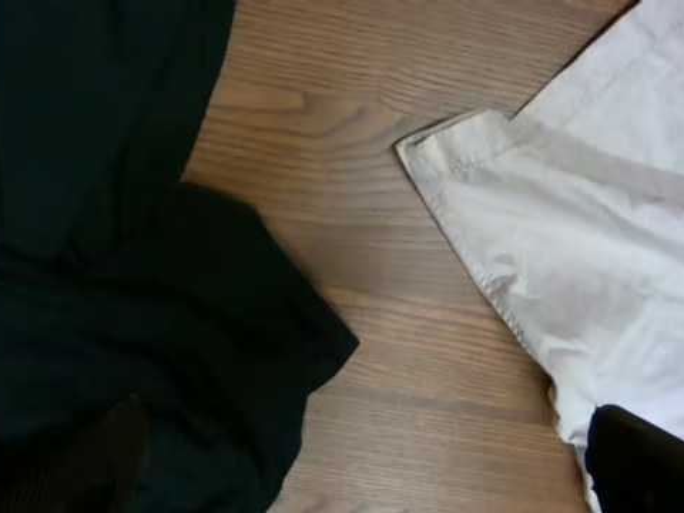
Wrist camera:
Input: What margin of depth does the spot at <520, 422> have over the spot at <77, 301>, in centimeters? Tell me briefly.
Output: Something like 4.7 cm.
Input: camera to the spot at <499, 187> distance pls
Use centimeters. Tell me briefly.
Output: Somewhere near 31.3 cm.
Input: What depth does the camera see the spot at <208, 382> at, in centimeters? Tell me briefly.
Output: That's 31.3 cm.
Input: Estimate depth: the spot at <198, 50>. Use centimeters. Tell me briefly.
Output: The spot at <198, 50> sits about 29.2 cm away.
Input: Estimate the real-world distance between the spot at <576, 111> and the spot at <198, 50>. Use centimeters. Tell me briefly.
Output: That's roughly 25.1 cm.
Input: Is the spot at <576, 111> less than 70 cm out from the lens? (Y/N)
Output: Y
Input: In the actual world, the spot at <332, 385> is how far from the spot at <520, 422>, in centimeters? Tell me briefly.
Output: About 14.4 cm, straight-line.
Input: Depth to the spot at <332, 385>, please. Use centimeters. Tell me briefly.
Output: Close to 33.3 cm.
